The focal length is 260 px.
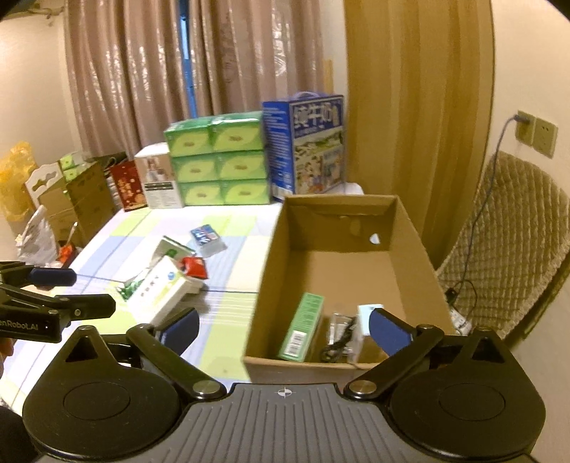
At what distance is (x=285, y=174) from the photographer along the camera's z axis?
2.121 ft

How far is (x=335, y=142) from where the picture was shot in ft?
2.281

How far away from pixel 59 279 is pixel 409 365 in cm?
26.8

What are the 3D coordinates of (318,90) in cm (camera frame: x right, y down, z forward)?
(20.1, -89.8, 133.6)

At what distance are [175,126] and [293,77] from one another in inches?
37.22

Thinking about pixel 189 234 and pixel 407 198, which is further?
pixel 407 198

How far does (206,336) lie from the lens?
0.396 metres

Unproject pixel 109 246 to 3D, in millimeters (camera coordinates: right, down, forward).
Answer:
(-473, 0, 614)

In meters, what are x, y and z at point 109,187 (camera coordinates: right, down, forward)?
(-1.067, -0.364, 1.356)

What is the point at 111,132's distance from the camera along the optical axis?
58.30 inches

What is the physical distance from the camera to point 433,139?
67.6 cm

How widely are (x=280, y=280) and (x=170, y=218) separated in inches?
16.93

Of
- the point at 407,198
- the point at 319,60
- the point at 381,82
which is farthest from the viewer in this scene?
the point at 319,60

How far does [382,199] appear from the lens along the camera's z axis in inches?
17.64

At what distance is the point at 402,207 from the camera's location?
1.353ft

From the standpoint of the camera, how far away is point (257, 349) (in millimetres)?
278

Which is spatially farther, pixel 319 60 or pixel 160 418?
pixel 319 60

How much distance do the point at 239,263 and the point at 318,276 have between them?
0.160 meters

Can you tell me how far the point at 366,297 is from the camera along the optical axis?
43.3 centimetres

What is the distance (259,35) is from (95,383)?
1.609 m

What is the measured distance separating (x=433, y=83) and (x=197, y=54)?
124.8cm

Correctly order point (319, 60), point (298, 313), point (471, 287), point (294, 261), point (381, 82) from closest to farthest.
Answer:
point (298, 313) < point (294, 261) < point (381, 82) < point (471, 287) < point (319, 60)

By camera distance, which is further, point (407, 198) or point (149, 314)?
point (407, 198)
